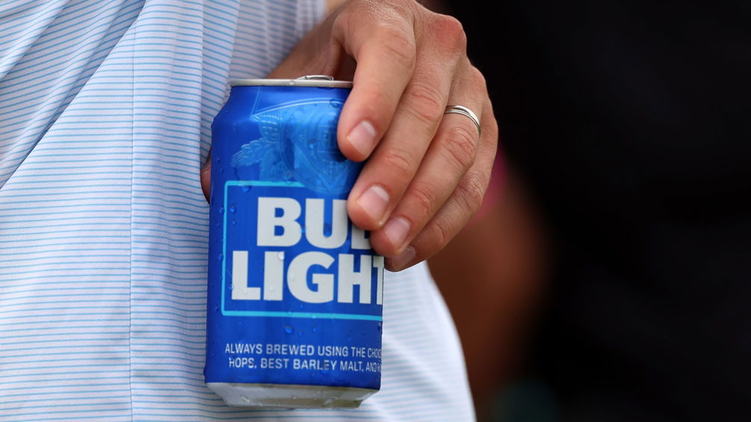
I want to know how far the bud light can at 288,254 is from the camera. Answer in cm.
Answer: 59.2 centimeters
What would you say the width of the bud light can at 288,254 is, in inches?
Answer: 2.5 inches
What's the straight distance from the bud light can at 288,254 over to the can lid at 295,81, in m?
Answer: 0.067 meters
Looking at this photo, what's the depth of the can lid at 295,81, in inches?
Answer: 24.0 inches
